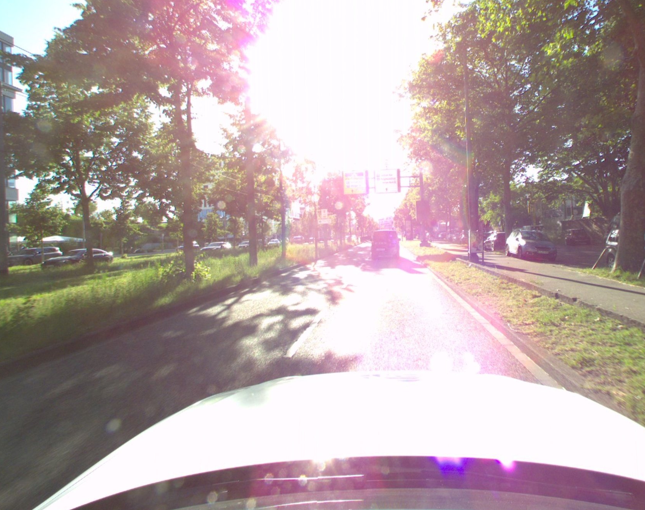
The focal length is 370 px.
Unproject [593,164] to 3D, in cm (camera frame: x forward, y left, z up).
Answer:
(2727, -2251, 730)

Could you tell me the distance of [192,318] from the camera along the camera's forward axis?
7.77 meters

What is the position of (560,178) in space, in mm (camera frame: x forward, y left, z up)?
(31525, -22374, 7015)

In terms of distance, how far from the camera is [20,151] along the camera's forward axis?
68.8 feet

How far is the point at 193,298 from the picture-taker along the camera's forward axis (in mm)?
9476

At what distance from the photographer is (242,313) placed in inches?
315

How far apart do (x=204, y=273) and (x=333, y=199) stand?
26.8 m

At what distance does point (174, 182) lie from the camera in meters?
31.2

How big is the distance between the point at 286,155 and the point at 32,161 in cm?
1346

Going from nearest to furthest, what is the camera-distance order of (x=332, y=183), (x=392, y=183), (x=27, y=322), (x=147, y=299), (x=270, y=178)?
(x=27, y=322)
(x=147, y=299)
(x=270, y=178)
(x=392, y=183)
(x=332, y=183)

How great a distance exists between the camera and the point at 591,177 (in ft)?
90.1

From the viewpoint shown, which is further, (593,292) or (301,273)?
(301,273)

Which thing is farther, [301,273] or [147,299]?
[301,273]

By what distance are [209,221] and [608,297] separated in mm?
62289

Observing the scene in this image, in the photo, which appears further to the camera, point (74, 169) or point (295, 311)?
point (74, 169)

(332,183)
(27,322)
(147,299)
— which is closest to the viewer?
(27,322)

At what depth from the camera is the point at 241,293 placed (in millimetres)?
10932

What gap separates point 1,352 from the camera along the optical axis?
209 inches

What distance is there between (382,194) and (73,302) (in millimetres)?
29646

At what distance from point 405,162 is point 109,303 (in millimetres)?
41580

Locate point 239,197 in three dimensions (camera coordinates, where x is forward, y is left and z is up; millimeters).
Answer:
(43034, 8721, 6359)

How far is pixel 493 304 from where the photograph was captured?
6.80 m

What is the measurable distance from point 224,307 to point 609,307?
7.53 m
